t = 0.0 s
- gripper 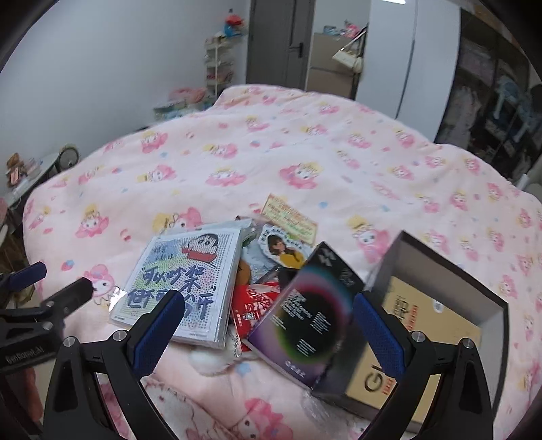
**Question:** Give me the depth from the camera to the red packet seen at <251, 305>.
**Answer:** Around 0.256 m

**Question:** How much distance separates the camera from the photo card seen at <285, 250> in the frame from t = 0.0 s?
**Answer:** Around 0.322 m

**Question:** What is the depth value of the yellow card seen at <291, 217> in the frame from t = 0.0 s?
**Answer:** Around 0.363 m

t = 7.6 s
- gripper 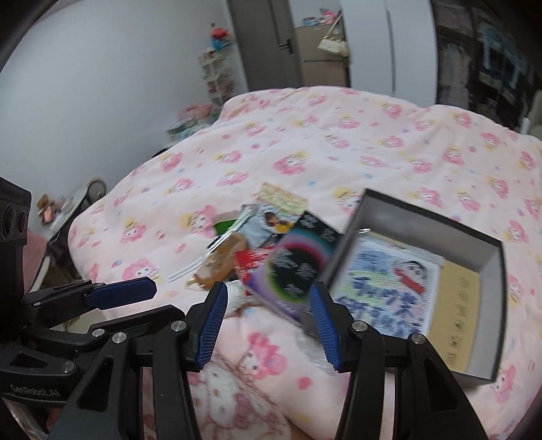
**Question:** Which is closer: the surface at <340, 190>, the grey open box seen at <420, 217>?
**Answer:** The grey open box seen at <420, 217>

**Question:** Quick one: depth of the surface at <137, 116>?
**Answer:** Around 1.554 m

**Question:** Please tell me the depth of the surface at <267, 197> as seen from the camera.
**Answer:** Around 0.433 m

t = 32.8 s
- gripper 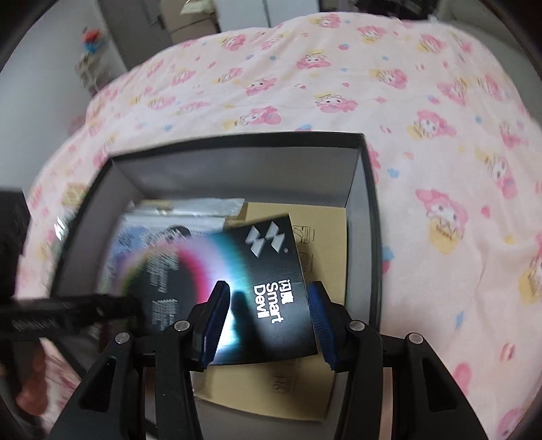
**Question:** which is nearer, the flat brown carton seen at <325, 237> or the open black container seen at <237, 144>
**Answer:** The open black container

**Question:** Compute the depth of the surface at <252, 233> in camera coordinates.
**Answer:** Around 0.155 m

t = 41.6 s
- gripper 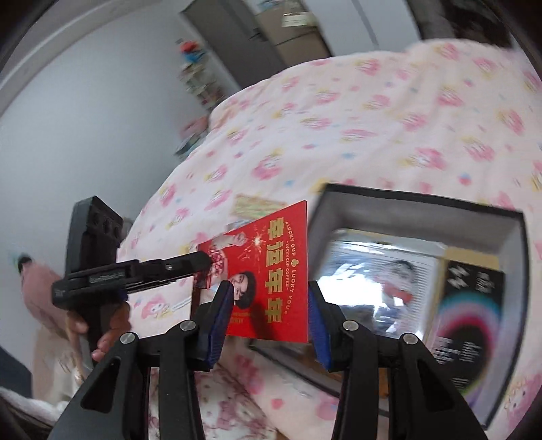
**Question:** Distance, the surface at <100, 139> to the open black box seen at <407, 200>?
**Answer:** Around 2.367 m

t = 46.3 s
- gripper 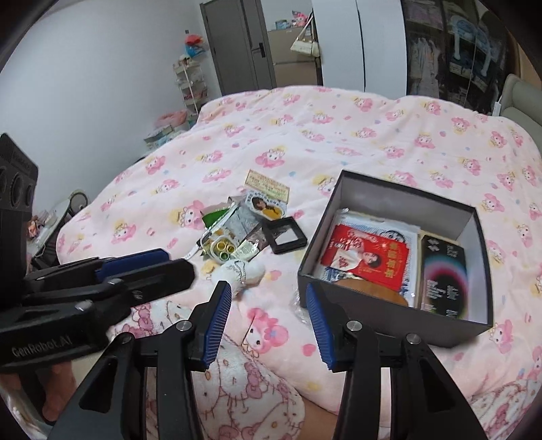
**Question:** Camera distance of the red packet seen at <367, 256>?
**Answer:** Around 0.308 m

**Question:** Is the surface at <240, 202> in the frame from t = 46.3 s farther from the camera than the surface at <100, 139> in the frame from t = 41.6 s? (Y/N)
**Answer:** N

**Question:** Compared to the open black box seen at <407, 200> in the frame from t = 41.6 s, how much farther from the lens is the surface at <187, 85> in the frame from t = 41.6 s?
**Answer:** Around 1.680 m

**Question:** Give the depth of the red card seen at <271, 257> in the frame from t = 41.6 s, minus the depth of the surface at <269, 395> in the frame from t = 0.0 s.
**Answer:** -0.053 m

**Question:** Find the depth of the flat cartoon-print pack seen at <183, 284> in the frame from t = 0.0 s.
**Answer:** Around 0.234 m

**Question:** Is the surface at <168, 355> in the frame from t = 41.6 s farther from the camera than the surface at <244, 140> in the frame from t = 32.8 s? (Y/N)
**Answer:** N

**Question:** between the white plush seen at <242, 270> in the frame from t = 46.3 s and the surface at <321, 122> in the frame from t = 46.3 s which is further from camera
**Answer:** The surface at <321, 122> in the frame from t = 46.3 s

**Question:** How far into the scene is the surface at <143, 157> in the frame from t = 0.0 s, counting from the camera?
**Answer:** Around 0.465 m

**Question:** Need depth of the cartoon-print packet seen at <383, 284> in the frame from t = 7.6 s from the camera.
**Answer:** Around 0.273 m

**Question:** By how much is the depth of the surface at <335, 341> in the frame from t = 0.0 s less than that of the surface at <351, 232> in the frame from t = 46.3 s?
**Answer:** 0.118 m

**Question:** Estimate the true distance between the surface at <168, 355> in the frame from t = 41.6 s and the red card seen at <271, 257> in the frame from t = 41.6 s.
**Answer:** Around 0.088 m

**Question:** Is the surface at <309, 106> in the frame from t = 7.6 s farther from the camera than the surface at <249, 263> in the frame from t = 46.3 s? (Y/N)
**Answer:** Y

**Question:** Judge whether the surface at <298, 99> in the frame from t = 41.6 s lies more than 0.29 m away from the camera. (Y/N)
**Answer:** Y

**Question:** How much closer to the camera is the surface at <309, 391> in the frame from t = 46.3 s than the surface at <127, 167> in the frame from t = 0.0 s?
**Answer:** 0.222 m

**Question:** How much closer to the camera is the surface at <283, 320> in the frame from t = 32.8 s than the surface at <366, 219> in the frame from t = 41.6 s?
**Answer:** 0.173 m

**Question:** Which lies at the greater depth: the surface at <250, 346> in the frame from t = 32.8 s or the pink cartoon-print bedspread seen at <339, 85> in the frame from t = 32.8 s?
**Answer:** The pink cartoon-print bedspread seen at <339, 85> in the frame from t = 32.8 s

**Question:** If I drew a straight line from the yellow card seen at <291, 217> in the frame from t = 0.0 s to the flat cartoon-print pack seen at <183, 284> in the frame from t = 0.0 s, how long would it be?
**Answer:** Around 0.213 m

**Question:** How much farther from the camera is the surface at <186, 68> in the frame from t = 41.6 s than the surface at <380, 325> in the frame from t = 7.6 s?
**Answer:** 1.506 m

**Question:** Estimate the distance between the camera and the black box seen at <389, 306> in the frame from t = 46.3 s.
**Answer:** Around 0.200 m

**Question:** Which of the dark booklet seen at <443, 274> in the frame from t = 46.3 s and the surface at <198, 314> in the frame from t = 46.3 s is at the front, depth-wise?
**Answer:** The surface at <198, 314> in the frame from t = 46.3 s

